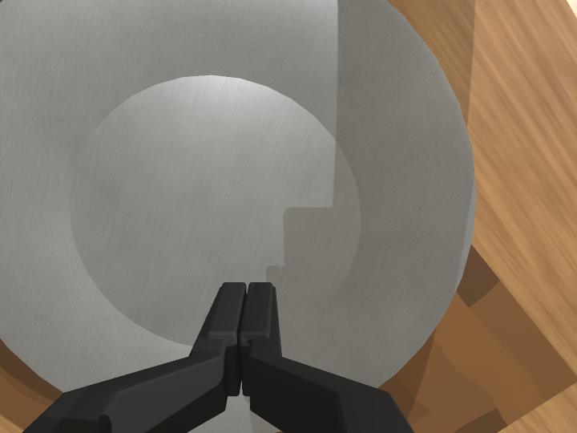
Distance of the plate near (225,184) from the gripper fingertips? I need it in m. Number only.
0.104
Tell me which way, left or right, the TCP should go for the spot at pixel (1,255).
left
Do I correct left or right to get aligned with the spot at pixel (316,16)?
right
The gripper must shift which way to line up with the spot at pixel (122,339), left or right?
left
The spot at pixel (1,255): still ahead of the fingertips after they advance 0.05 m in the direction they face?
Yes.
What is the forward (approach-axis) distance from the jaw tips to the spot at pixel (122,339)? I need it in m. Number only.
0.095
